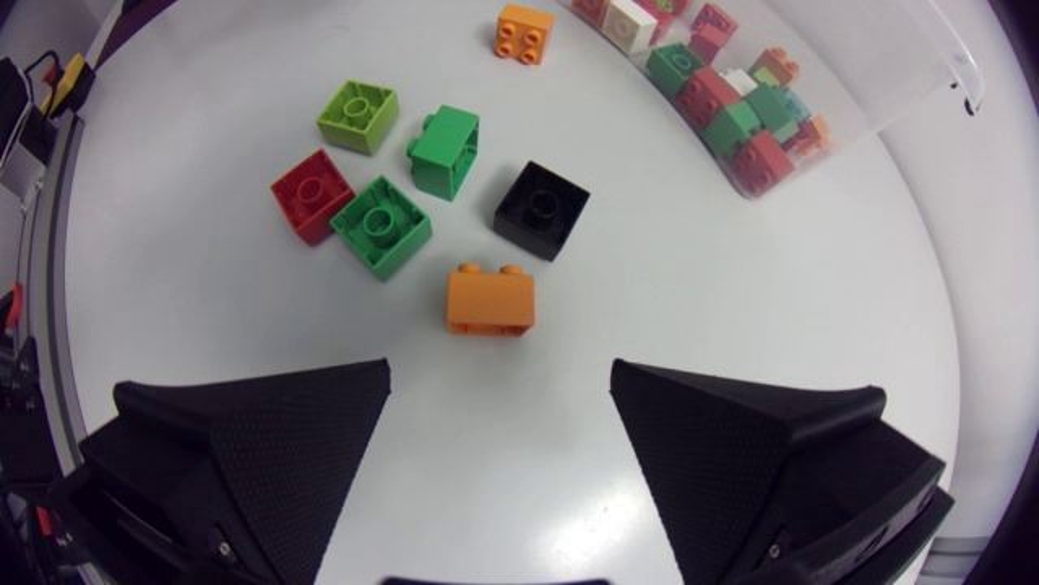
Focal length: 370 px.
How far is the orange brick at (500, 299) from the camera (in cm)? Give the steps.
True size ≈ 3.1 cm
Endpoints: (445, 299), (533, 299)
Size in pixels = 533 - 445 = 88 px
Distance from the camera = focal length × true size / size in pixels = 370 × 3.1 / 88 = 13.0 cm
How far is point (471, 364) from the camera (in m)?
0.154
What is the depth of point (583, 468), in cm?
14.5
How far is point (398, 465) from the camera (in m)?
0.138
